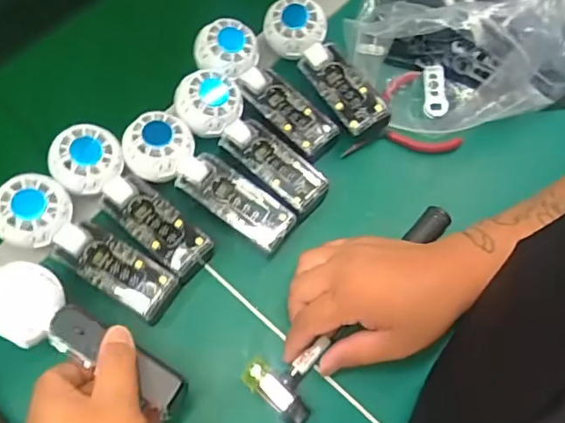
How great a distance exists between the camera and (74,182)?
1.492ft

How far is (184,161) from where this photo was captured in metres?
0.464

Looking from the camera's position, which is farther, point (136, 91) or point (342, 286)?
point (136, 91)

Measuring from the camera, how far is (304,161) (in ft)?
1.632

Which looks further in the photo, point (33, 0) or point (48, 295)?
point (33, 0)

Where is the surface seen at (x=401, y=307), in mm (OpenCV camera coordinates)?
(88, 72, 393)

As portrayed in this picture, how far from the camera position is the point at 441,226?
0.483 m

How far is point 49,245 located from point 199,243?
0.131 metres

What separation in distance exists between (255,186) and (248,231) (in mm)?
42

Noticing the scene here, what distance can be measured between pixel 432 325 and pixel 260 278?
155 millimetres

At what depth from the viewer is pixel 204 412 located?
429 mm

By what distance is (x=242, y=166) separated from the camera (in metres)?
0.483

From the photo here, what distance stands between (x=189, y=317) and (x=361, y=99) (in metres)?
0.263

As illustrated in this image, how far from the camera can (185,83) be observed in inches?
19.45

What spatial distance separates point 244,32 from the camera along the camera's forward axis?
0.523m

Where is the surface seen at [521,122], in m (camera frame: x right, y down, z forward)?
(0.249, -0.093, 0.554)

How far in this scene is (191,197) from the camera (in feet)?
1.516

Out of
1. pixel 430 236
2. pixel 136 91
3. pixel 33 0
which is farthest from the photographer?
pixel 33 0

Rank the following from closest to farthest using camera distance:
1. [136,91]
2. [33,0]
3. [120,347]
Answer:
[120,347] → [136,91] → [33,0]

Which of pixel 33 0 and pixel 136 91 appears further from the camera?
pixel 33 0

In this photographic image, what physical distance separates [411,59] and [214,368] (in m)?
0.383

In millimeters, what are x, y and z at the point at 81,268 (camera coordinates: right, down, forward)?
(-171, 48, 437)

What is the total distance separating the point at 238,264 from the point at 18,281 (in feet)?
0.597
